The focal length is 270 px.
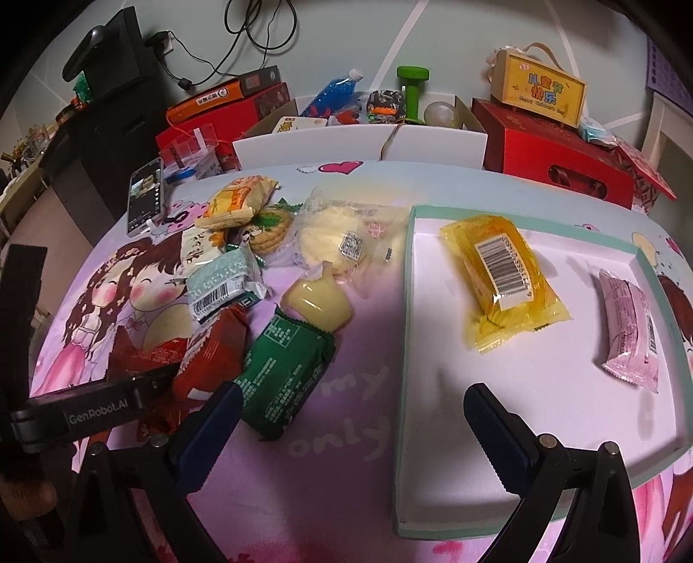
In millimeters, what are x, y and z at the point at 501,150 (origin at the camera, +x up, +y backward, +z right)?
(252, -327, 243)

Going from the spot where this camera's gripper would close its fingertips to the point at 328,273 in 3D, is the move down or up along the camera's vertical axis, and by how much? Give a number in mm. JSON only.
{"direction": "up", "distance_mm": 58}

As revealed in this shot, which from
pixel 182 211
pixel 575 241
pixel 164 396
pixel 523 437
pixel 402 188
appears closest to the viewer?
pixel 523 437

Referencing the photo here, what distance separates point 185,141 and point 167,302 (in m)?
0.407

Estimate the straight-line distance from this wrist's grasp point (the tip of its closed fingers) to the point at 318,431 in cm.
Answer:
4.7

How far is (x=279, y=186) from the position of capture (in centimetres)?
30.2

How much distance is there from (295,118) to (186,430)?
556mm

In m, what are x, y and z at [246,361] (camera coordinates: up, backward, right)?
(-0.034, -0.153, -0.064)

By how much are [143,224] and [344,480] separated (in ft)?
1.405

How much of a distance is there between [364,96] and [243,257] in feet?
1.799

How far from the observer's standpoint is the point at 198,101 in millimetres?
387

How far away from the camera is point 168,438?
6.1 centimetres

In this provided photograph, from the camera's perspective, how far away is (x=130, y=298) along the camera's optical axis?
0.224m

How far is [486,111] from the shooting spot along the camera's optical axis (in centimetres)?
36.2

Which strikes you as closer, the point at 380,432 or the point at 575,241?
the point at 380,432

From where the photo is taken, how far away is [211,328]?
15.4 centimetres

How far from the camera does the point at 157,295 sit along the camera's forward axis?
0.725ft

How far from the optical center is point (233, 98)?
38.9cm

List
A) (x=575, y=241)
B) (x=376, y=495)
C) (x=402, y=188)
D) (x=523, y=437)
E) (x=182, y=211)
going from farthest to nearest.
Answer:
(x=182, y=211), (x=402, y=188), (x=575, y=241), (x=376, y=495), (x=523, y=437)

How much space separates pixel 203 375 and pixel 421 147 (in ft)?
1.244

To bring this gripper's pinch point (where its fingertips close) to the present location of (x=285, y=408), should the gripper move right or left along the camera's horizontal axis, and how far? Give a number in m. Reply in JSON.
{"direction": "left", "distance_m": 0.038}

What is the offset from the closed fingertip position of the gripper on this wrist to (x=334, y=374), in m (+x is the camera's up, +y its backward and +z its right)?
(-0.008, -0.037, -0.011)

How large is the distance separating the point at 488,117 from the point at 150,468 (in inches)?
23.21

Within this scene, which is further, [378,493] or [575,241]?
[575,241]

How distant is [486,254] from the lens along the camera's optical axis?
0.153 meters

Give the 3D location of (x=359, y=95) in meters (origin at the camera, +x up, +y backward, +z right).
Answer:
(0.500, -0.489, 0.020)

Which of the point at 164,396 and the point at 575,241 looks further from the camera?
the point at 575,241
